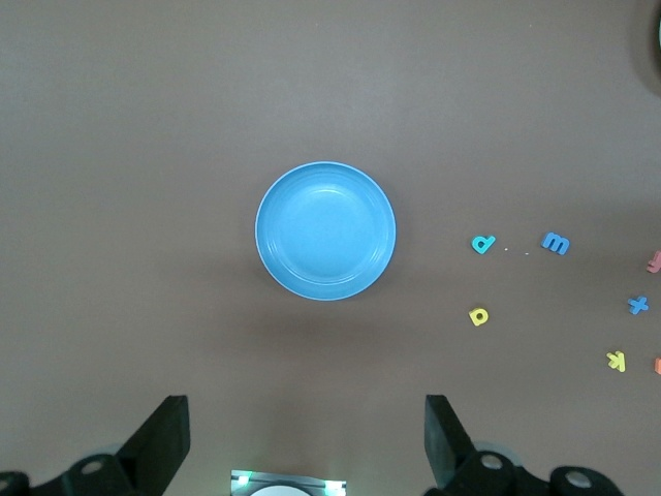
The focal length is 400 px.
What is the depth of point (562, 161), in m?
0.566
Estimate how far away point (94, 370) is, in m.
0.631
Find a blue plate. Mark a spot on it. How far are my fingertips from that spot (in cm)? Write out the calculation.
Where the fingertips would meet: pixel (308, 403), depth ≈ 16.4 cm
Blue plate: pixel (324, 226), depth ≈ 57.9 cm
Ahead = object depth - fingertip depth = 57.9 - 16.4 = 41.5 cm
Right of the fingertips ≈ -0.2 cm
Down from the fingertips ≈ -9.9 cm
Total distance = √(ahead² + right² + down²) = √(41.5² + (-0.2)² + (-9.9)²) = 42.7 cm
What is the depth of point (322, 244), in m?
0.584
